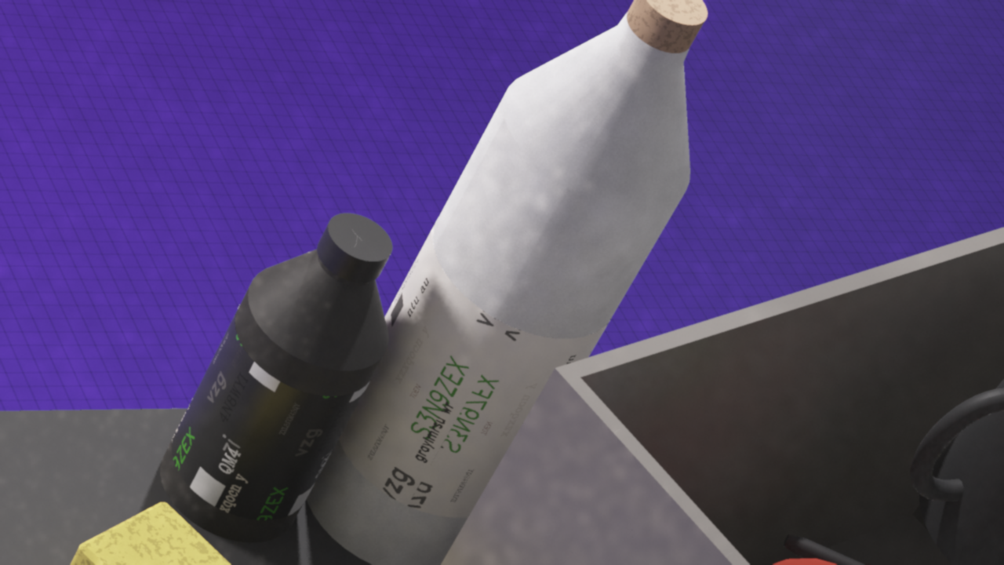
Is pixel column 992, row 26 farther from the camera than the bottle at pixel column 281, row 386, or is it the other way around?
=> The farther one is pixel column 992, row 26.
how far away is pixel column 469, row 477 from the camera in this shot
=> The depth is 1.70 meters.
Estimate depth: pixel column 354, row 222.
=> I'd say 1.64 meters.
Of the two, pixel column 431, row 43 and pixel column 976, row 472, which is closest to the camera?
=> Pixel column 976, row 472, I think.
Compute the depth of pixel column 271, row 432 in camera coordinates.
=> Around 1.66 meters.
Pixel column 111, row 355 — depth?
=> Approximately 2.74 meters.
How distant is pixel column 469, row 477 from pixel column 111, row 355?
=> It's about 1.07 meters.
